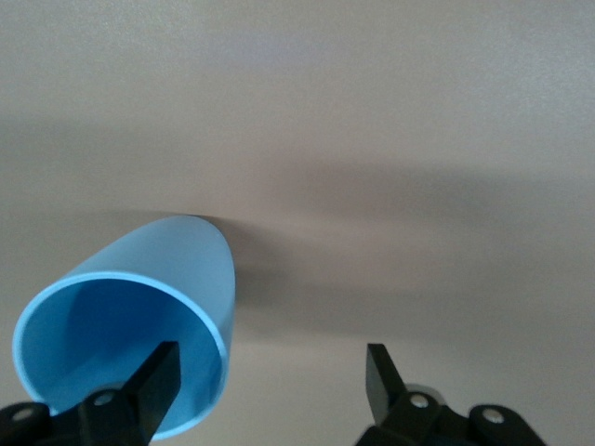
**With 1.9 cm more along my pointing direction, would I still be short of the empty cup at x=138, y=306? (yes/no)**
Yes

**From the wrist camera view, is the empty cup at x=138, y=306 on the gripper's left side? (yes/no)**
Yes

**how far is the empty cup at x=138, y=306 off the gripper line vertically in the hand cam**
Seen from the wrist camera, the empty cup at x=138, y=306 sits off the gripper axis vertically, at 0.9 cm up.

